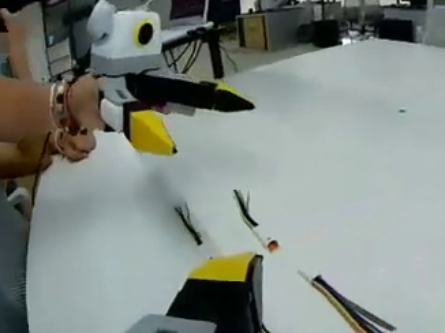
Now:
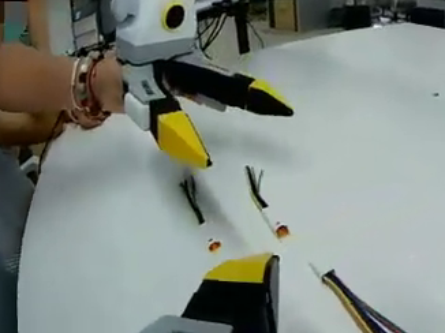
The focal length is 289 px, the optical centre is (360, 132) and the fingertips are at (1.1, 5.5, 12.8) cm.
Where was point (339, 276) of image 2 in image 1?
[325, 279]
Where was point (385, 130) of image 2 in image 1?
[357, 145]
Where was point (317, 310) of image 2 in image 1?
[308, 310]
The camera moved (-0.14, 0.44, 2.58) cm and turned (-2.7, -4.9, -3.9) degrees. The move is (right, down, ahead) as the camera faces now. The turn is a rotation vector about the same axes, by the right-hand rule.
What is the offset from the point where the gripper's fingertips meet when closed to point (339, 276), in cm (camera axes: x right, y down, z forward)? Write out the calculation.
Match in image 1: (325, 279)
Lens distortion: too large to triangulate
Depth ≈ 16.7 cm
Right of the camera ≈ -1.3 cm
Down from the camera ≈ 9.1 cm
From the fingertips = (right, down, depth) - fingertips = (-1.3, 9.1, 16.7) - (1.1, 5.5, 12.8) = (-2.4, 3.6, 3.9) cm
Would closing now pinch that exact spot? no
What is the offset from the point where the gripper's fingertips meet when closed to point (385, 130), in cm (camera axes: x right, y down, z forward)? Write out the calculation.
Match in image 1: (357, 145)
Lens distortion: small
With the camera's turn undone = (357, 145) rotated by (2.7, 4.9, 3.9) degrees = (381, 132)
Shift in x = 381 - 385 = -4 px, too small to triangulate
Depth ≈ 33.0 cm
Right of the camera = (x - centre x) × depth / focal length = (385 - 360) × 33.0 / 289 = 2.9 cm
Down from the camera = (y - centre y) × depth / focal length = (130 - 132) × 33.0 / 289 = -0.2 cm
From the fingertips = (right, down, depth) - fingertips = (2.9, -0.2, 33.0) - (1.1, 5.5, 12.8) = (1.8, -5.7, 20.2) cm
Would closing now pinch that exact spot? no
